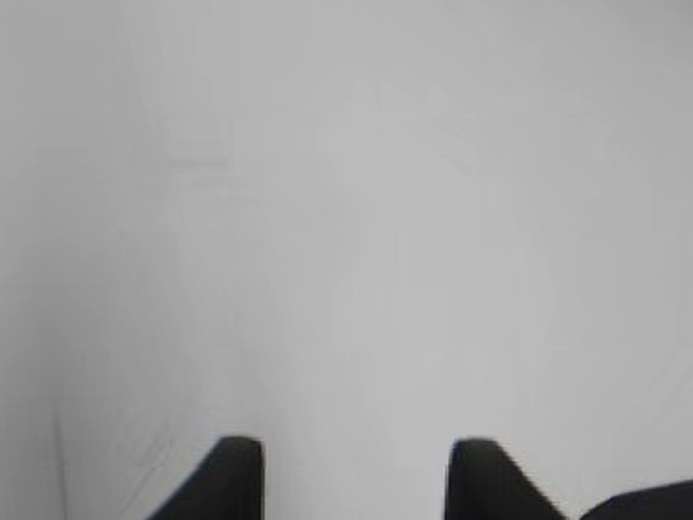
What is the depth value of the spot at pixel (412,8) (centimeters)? 42.4 centimetres
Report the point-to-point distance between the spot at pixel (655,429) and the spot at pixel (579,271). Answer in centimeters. 7.0 centimetres
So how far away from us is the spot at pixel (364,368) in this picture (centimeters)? 36.1 centimetres
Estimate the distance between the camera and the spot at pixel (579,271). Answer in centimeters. 37.7 centimetres
